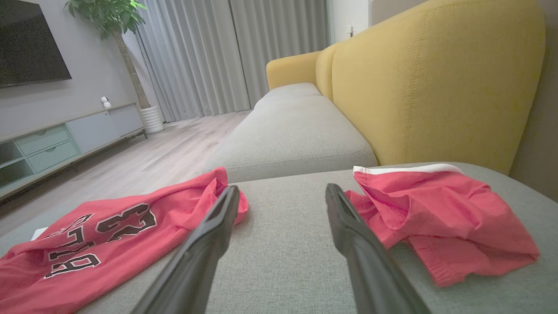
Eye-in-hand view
Operator: How far does the jersey at (x=109, y=244) sit from the yellow backrest at (x=436, y=79)?
[1] 1.43m
[2] 0.67m
Robot: 2
Operator: What distance is the jersey at (x=109, y=244) from the camera at?
[1] 0.31m
[2] 0.66m
Robot: 1
Operator: ok so the surface at (x=270, y=66) and the surface at (x=464, y=106), which one is further away from the camera in this shot
[1] the surface at (x=270, y=66)
[2] the surface at (x=464, y=106)
Robot: 1
Operator: How far off is the yellow backrest at (x=436, y=79) from whoever took this picture?
[1] 1.47m
[2] 0.45m
[3] 0.25m
[4] 0.81m
Robot: 2
Operator: Which is nearer in depth, the surface at (x=161, y=155) or the surface at (x=237, y=57)?
[1] the surface at (x=237, y=57)
[2] the surface at (x=161, y=155)
Robot: 2
Operator: distance from camera to the surface at (x=263, y=47)?
[1] 3.33m
[2] 1.65m
Robot: 1
